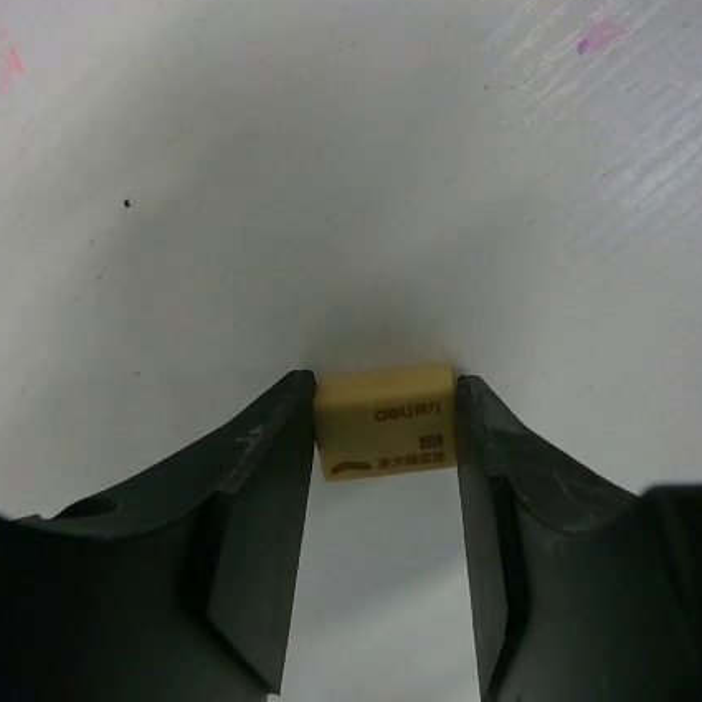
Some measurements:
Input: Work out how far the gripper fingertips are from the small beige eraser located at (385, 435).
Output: 0.5 inches.
